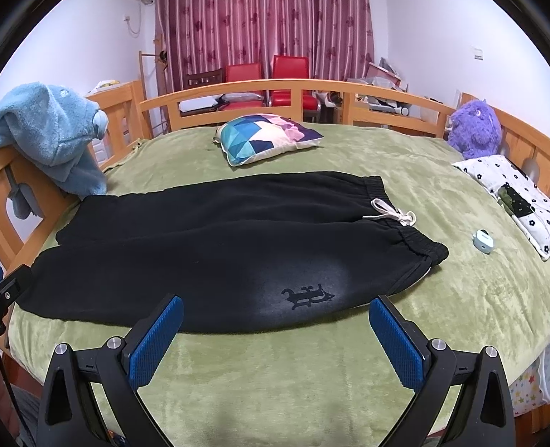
I want the one farther from the camera, the spot at pixel (x=198, y=181) or the spot at pixel (x=119, y=172).
[A] the spot at pixel (x=119, y=172) [B] the spot at pixel (x=198, y=181)
Answer: A
Can you measure the spot at pixel (x=234, y=384) to the spot at pixel (x=119, y=172)?
[A] 0.482m [B] 0.941m
Answer: B
The spot at pixel (x=396, y=74) is how far from the camera?
[A] 1.578m [B] 0.834m
Answer: A
Who's closer to the camera, the spot at pixel (x=298, y=160) or the spot at pixel (x=322, y=381)?
[A] the spot at pixel (x=298, y=160) [B] the spot at pixel (x=322, y=381)
Answer: B
